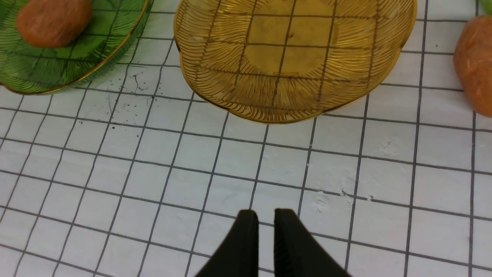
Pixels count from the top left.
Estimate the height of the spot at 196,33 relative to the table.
1.7 cm

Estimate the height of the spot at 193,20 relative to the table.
2.5 cm

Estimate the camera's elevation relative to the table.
33.6 cm

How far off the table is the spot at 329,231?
0.0 cm

